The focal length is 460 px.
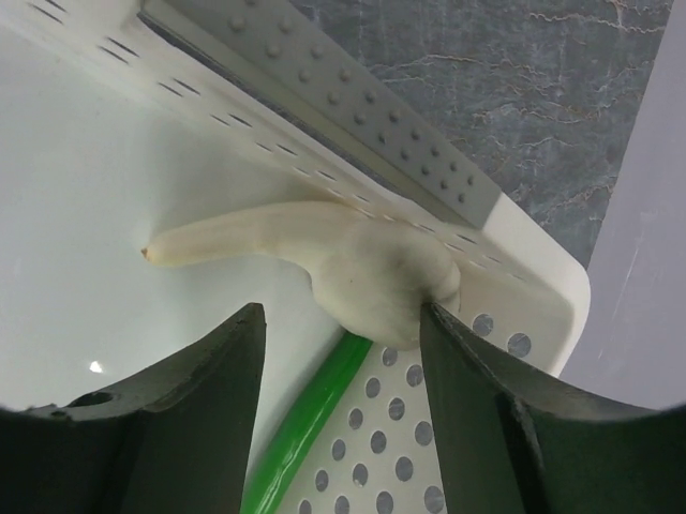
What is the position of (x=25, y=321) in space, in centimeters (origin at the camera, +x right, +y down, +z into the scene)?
(-9.4, 1.9, 13.6)

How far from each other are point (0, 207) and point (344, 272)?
100 mm

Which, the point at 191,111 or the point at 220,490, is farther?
the point at 191,111

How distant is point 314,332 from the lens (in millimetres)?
191

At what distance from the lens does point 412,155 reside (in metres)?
0.092

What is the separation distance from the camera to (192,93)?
10.8cm

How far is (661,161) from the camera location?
288 mm

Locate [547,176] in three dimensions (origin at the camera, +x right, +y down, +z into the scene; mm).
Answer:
(108, -43, 244)

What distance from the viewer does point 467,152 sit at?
0.210 meters

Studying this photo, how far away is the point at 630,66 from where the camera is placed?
25.3cm

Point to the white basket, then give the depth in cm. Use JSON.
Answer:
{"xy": [56, 161], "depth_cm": 12.7}

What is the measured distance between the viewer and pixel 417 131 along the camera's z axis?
9.2 centimetres

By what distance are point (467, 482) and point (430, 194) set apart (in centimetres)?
5.9

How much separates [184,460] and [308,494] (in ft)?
0.445

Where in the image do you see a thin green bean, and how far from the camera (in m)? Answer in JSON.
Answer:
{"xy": [307, 428], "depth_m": 0.192}

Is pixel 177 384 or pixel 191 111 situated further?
pixel 191 111

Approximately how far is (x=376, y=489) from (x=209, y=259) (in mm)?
104

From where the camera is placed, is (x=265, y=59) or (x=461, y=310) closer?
(x=265, y=59)

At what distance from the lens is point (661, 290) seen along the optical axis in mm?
287
